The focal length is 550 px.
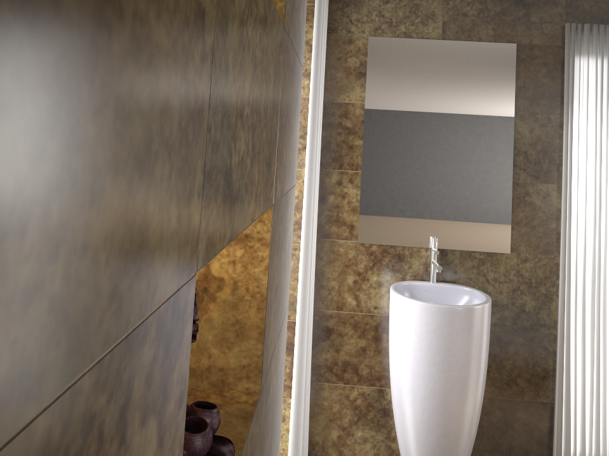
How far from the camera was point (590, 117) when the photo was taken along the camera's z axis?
273 cm

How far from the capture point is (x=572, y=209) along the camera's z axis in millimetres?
2806

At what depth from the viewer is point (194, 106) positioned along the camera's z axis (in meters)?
0.45

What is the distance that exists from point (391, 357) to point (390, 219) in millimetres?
644

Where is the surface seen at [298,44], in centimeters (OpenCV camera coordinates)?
(-2, -49, 141)

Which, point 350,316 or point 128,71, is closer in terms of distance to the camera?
point 128,71

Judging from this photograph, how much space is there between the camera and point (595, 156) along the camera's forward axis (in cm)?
273

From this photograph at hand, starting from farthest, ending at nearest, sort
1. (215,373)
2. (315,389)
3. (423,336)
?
1. (315,389)
2. (423,336)
3. (215,373)

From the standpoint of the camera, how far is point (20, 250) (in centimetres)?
22

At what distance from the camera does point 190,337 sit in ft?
1.71

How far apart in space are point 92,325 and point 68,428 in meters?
0.05

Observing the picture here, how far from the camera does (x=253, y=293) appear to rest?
3.68ft

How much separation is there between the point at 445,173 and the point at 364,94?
58 centimetres

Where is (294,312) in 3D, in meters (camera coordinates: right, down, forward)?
(-0.05, 0.39, 2.77)

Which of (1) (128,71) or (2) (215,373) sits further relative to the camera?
(2) (215,373)

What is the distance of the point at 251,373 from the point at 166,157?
0.82m

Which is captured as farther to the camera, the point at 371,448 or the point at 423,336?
the point at 371,448

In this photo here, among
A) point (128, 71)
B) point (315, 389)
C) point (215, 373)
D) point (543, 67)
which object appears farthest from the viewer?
point (315, 389)

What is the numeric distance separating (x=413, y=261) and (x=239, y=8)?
2434 millimetres

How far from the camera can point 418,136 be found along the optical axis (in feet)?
9.19

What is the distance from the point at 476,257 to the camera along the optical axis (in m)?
2.88

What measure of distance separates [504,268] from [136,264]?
9.07 ft

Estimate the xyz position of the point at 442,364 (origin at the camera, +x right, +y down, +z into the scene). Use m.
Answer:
(0.58, 0.56, 2.52)
